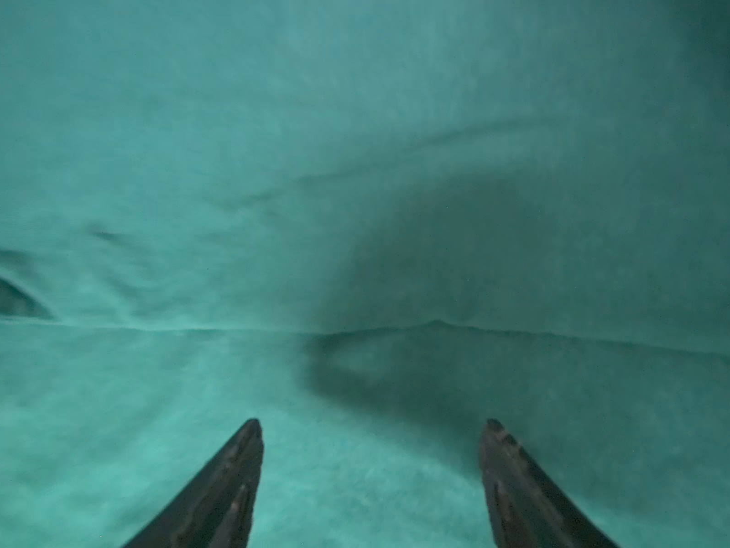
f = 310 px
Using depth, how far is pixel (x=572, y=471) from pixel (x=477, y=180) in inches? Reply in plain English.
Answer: Straight-line distance, pixel (x=572, y=471) to pixel (x=477, y=180): 3.6in.
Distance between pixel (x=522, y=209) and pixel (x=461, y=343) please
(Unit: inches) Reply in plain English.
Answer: The distance of pixel (x=522, y=209) from pixel (x=461, y=343) is about 1.7in.
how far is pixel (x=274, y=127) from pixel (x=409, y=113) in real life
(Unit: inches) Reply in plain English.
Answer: Straight-line distance, pixel (x=409, y=113) to pixel (x=274, y=127): 1.8in.
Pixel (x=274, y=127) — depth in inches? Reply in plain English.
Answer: Measured from the camera, pixel (x=274, y=127) is 4.2in away.
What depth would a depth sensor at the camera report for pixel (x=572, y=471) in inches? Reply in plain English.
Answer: The camera is separated from pixel (x=572, y=471) by 3.8in.
